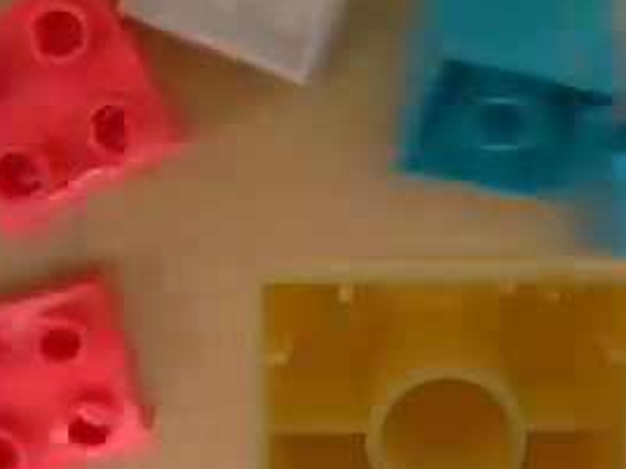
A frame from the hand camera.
Input: Estimate the camera's range to the spot at (x=533, y=310). Report lengths in inches. Number only.
Output: 3.1
Input: Estimate the camera's range to the yellow block at (x=448, y=362). Report lengths in inches. Number only.
Output: 3.0
Input: Estimate the camera's range to the spot at (x=313, y=230). Report lengths in inches. Number only.
Output: 6.9
Input: Estimate the camera's range to the spot at (x=17, y=64). Report lengths in inches. Number only.
Output: 5.9
Input: Estimate the camera's range to the spot at (x=444, y=371). Report lengths in inches. Number only.
Output: 3.0
Input: Estimate the camera's range to the spot at (x=388, y=303). Report lengths in inches. Number only.
Output: 3.2
Input: What's the z-distance of the spot at (x=620, y=146) from the camera? Report lengths in inches. Number only.
Output: 5.9
Input: Estimate the camera's range to the spot at (x=524, y=116). Report lengths in inches. Number only.
Output: 6.0
